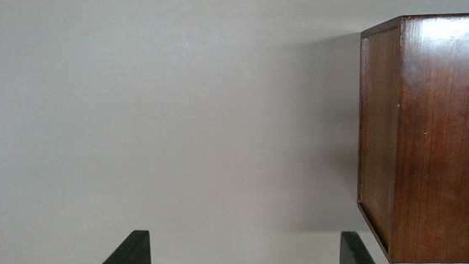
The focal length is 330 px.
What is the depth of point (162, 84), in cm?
64.2
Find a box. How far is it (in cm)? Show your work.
Position in the image: (456, 139)
Edges: (443, 15), (443, 262)
Apparent size = 262 - 15 = 247 px
True size ~ 33.7 cm
Distance from the camera = focal length * true size / apparent size = 330 * 33.7 / 247 = 45.0 cm
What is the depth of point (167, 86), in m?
0.64
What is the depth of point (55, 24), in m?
0.63
